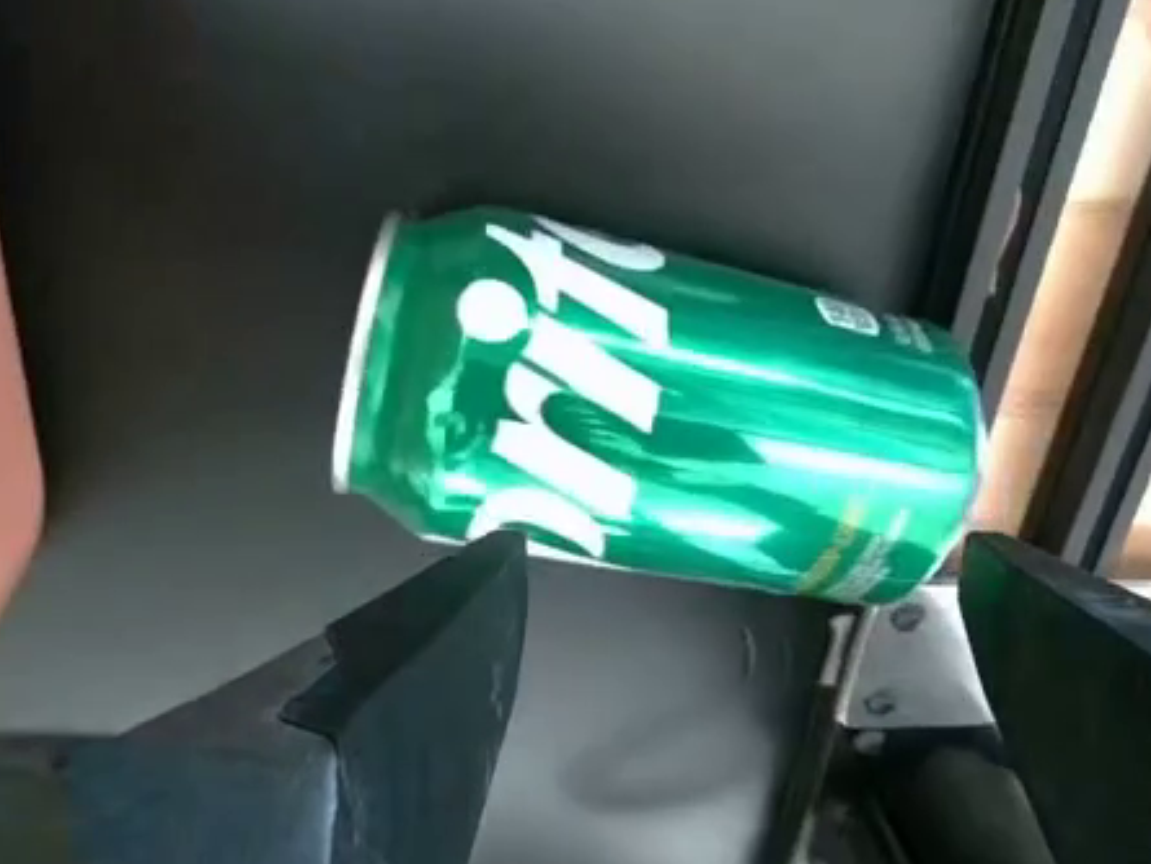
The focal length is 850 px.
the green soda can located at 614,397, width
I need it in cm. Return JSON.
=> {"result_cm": 6.2}
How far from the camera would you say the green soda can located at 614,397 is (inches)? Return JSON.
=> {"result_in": 6.0}
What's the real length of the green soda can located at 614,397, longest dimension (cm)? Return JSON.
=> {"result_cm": 12.3}
